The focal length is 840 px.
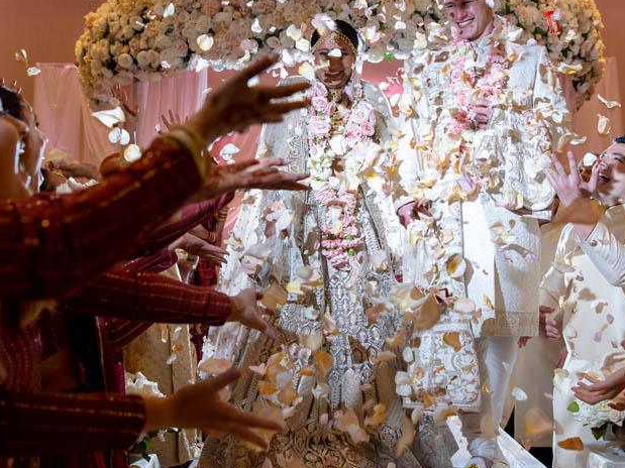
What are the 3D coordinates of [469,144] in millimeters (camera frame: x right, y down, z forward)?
(662, -378, 3524)

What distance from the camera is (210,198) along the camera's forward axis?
5.44ft

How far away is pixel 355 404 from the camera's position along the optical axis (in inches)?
139

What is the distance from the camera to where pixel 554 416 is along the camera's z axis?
12.3 feet

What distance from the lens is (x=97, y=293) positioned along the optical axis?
1.72m

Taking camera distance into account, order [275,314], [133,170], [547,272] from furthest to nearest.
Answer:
1. [547,272]
2. [275,314]
3. [133,170]

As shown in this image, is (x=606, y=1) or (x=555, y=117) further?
(x=606, y=1)

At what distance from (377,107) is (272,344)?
1.13 m

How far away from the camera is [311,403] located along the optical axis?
3557 millimetres

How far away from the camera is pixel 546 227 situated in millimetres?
5212

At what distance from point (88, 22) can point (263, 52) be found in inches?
34.4

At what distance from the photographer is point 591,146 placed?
715 cm

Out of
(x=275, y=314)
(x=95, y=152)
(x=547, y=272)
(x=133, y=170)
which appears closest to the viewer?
(x=133, y=170)

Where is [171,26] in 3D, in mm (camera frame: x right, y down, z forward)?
(-653, -961, 3902)

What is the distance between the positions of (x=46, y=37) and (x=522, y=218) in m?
5.72

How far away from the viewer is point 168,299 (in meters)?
1.83

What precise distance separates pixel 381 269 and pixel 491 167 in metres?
0.64

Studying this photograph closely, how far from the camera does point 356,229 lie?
3.63 m

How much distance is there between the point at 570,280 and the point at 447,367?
3.07 ft

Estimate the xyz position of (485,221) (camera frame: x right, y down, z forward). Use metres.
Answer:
(0.72, -0.05, 3.49)

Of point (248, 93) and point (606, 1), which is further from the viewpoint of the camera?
point (606, 1)

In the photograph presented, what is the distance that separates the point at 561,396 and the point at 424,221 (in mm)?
994

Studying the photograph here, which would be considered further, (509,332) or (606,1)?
(606,1)
